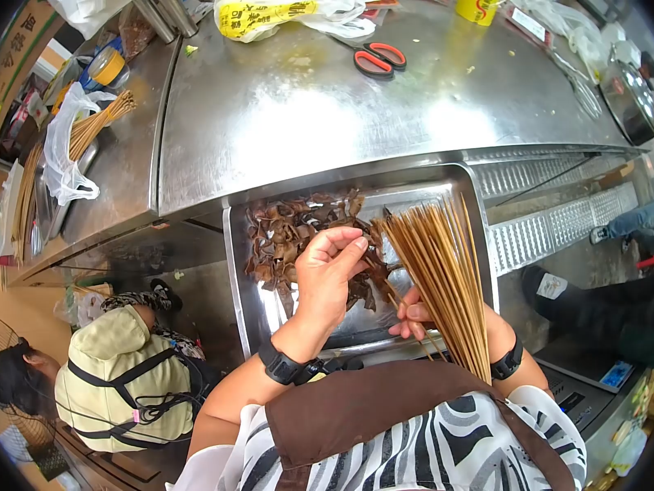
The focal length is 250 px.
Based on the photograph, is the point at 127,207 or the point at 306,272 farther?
the point at 127,207

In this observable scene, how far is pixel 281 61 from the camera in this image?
1.027 feet

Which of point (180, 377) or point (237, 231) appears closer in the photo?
point (237, 231)

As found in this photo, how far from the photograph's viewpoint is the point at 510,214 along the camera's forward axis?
3.415ft

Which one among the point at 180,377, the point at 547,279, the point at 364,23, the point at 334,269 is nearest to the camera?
the point at 334,269

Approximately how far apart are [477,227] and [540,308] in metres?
1.131

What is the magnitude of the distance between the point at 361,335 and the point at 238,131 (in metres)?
0.348

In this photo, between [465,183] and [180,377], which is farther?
[180,377]

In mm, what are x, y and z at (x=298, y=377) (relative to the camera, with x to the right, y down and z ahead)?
(-34, 156, 269)

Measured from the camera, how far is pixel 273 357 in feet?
0.837

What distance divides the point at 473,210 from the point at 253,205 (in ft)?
1.140

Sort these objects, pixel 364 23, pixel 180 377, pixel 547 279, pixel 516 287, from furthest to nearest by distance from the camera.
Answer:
pixel 516 287 → pixel 547 279 → pixel 180 377 → pixel 364 23

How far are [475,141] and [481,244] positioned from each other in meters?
0.154

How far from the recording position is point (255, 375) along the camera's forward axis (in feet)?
0.842

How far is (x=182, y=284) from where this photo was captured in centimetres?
109.2

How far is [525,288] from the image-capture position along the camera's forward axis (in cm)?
98.7

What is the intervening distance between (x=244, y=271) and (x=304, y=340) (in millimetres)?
151

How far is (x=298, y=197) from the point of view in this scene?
371 mm

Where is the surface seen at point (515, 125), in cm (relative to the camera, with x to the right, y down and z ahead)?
(28.5, -17.8, 26.7)

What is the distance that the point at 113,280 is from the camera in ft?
3.351

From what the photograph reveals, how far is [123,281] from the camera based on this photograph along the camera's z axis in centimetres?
103.6

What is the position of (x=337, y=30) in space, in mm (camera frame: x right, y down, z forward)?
(19, -353, 302)

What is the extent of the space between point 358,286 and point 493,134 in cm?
29.8
